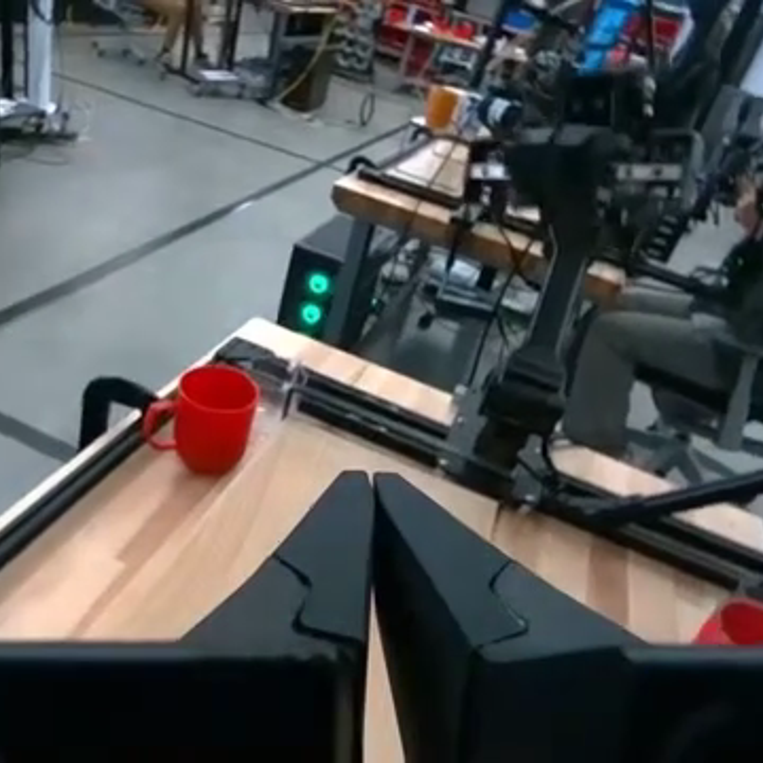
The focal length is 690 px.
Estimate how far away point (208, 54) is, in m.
6.120
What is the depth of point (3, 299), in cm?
263.1
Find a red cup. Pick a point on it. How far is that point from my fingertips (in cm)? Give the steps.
Where the fingertips would meet: pixel (381, 508), depth ≈ 11.0 cm
Red cup: pixel (213, 410), depth ≈ 70.1 cm
Ahead = object depth − fingertip depth = 70.1 − 11.0 = 59.1 cm
Right of the fingertips ≈ -11.7 cm
Down from the fingertips ≈ 0.4 cm
Distance = √(ahead² + right² + down²) = √(59.1² + (-11.7)² + 0.4²) = 60.2 cm
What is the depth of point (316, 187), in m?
4.798
